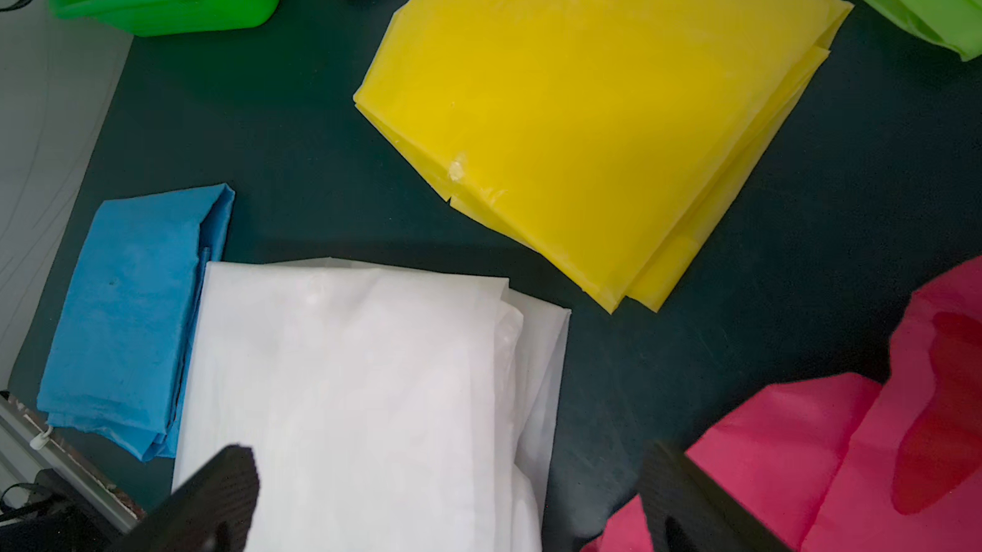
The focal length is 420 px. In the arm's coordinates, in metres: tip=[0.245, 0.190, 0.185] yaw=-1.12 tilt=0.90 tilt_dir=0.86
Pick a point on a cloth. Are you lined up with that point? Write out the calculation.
Cloth: at (587, 79)
Going straight down, the gripper lands at: (568, 429)
Error right in the picture ≈ 0.036 m
Error up in the picture ≈ 0.194 m
Picture right, in the arm's axes = (cos(yaw), sin(yaw)) = (cos(-1.12), sin(-1.12)) = (0.436, -0.900)
Picture up, in the arm's axes = (-sin(yaw), cos(yaw)) = (0.900, 0.436)
Move = error right · picture right + error up · picture up = 0.036 · (0.436, -0.900) + 0.194 · (0.900, 0.436) = (0.190, 0.052) m
Goal = tip + move = (0.245, 0.190) + (0.190, 0.052) = (0.435, 0.242) m
Length of the move = √(0.190² + 0.052²) = 0.197 m
Lined up (within 0.02 m)? 0.197 ≥ 0.02, so no
